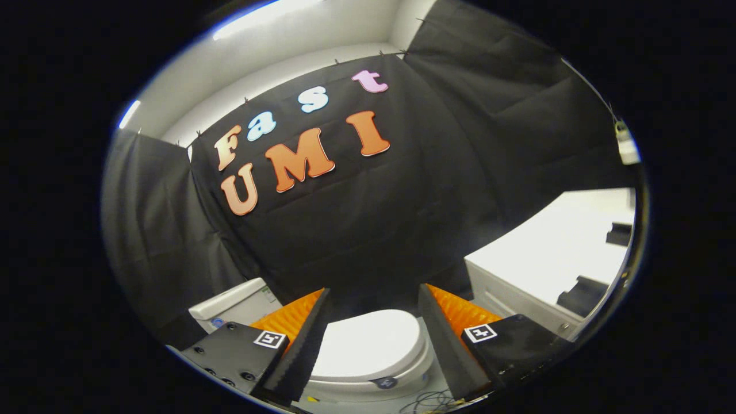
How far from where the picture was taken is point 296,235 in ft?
3.493

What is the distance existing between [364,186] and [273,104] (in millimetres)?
1011

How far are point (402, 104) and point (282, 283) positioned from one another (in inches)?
62.79

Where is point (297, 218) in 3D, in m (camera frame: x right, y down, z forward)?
(-0.444, 0.022, 1.055)

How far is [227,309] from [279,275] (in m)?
0.787

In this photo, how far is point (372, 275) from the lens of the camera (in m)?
1.063

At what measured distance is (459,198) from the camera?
1011mm

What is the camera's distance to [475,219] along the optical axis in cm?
100.2

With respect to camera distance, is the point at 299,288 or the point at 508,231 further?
the point at 299,288

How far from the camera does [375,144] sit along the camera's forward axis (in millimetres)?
1024

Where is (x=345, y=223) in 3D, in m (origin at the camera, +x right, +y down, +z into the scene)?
(-0.149, 0.054, 1.047)

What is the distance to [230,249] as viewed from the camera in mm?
1046

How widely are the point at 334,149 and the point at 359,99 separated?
0.443 m

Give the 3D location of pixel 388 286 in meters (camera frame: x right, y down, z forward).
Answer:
(0.097, 0.494, 1.064)

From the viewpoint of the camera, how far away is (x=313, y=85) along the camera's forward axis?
39.57 inches

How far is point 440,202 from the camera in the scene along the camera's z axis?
1022 millimetres

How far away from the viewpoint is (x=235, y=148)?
103.1 centimetres

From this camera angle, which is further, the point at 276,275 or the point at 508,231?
the point at 276,275

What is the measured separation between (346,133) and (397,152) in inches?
13.15

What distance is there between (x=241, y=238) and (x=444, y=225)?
1.334m
